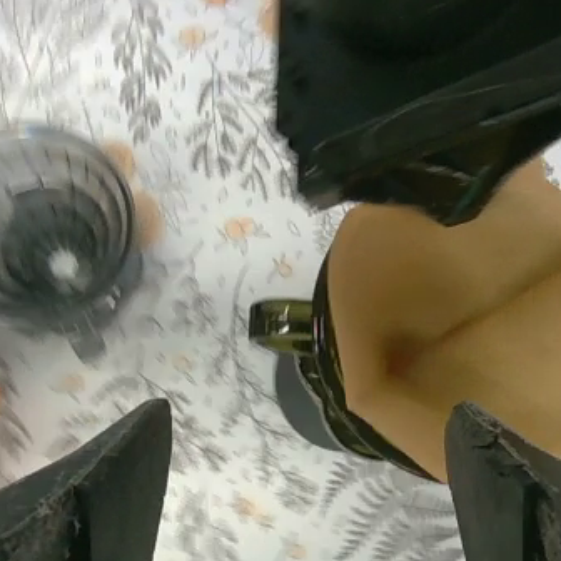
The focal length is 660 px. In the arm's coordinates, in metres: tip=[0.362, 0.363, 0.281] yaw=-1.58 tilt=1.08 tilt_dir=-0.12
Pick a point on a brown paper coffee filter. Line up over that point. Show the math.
Brown paper coffee filter: at (483, 311)
Where the gripper would land: (226, 445)
Error right in the picture ≈ 0.086 m
Error up in the picture ≈ 0.047 m
Picture right, in the arm's axes = (cos(yaw), sin(yaw)) = (cos(-1.58), sin(-1.58)) = (-0.009, -1.000)
Picture up, in the arm's axes = (-sin(yaw), cos(yaw)) = (1.000, -0.009)
Move = error right × picture right + error up × picture up = 0.086 × (-0.009, -1.000) + 0.047 × (1.000, -0.009) = (0.046, -0.086) m
Goal = tip + move = (0.362, 0.363) + (0.046, -0.086) = (0.408, 0.277) m
Length of the move = √(0.046² + (-0.086)²) = 0.098 m
Lined up already (within 0.02 m)? 0.098 ≥ 0.02, so no
